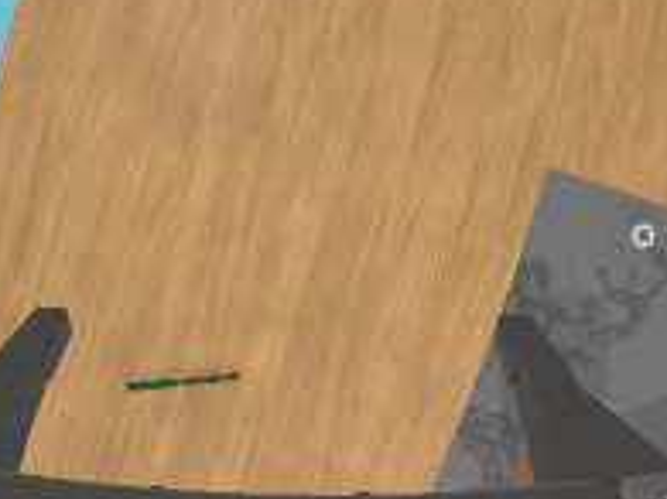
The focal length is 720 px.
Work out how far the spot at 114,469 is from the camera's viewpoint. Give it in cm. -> ~42.1 cm
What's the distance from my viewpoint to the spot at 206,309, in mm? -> ~408 mm
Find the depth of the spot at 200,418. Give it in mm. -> ~416 mm
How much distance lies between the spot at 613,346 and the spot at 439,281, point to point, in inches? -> ~4.6 in
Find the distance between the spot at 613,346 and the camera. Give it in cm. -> ~41.0 cm
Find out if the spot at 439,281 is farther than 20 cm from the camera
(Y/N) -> Y
